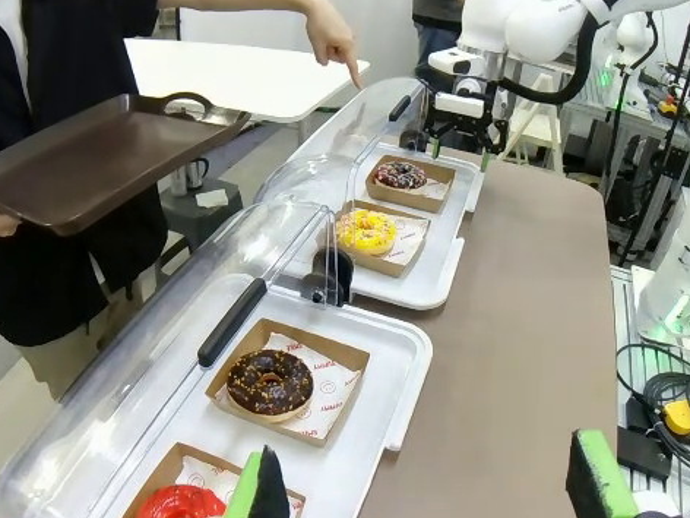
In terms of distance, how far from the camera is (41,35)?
55.4 cm

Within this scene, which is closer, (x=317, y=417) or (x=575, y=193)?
(x=317, y=417)

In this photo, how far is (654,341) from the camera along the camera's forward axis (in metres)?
0.88

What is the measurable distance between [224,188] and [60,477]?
1.68 meters

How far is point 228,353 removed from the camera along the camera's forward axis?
587 millimetres

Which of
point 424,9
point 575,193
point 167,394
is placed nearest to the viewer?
point 167,394

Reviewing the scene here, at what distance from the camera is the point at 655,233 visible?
2.41 m

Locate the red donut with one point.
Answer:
[177, 517]

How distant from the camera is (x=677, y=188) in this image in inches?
84.01

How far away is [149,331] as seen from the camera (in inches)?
16.43

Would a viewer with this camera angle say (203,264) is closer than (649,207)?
Yes

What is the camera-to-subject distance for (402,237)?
81.2 centimetres

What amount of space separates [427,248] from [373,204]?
125mm

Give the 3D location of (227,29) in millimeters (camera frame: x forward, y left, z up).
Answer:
(2790, 679, 1305)

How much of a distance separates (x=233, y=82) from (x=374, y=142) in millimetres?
914

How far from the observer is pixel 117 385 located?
367mm

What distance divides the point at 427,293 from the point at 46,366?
643 millimetres

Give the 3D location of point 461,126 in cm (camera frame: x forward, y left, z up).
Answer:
(88.5, -19.8, 23.1)
